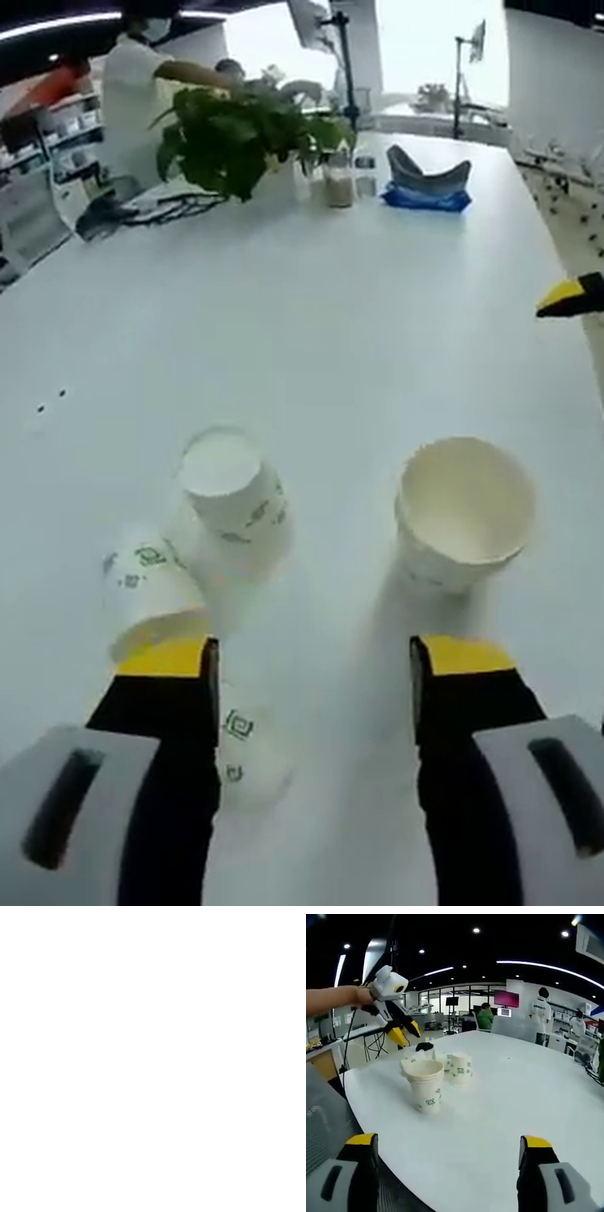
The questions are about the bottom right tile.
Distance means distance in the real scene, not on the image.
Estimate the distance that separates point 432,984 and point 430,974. 90.2 cm
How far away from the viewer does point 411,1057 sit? 40.1 cm
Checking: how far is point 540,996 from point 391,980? 255.1 cm
